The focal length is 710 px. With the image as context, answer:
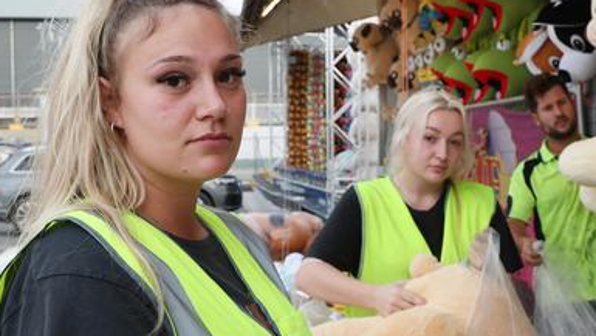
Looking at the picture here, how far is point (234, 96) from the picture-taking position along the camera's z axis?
3.33 ft

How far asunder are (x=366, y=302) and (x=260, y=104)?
33.1ft

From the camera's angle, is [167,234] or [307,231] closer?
[167,234]

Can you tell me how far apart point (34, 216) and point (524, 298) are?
4.50ft

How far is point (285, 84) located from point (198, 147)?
10857 mm

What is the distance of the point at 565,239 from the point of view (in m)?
3.18

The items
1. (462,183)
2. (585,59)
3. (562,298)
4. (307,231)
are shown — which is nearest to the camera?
(562,298)

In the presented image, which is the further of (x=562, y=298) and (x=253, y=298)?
(x=562, y=298)

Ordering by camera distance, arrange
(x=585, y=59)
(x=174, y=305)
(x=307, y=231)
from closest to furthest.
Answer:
1. (x=174, y=305)
2. (x=585, y=59)
3. (x=307, y=231)

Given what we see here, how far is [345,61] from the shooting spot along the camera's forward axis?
12.5 m

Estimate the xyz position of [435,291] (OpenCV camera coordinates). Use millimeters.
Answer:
(351, 315, 1843)

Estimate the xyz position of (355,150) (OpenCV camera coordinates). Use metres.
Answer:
(0.85, -0.25, 10.61)

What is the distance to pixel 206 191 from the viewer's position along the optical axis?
356 inches

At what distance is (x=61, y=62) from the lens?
101 cm

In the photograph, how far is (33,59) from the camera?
1.40 metres

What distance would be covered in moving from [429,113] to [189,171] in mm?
1585

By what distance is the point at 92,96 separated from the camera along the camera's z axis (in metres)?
0.96

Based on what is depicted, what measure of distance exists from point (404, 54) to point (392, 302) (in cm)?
475

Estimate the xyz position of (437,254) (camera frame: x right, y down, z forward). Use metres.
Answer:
(0.44, 0.27, 2.28)

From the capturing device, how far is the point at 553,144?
3.36 metres

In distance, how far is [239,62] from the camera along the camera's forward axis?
40.8 inches

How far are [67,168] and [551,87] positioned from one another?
285 centimetres

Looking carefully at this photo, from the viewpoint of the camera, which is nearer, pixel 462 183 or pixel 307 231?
pixel 462 183
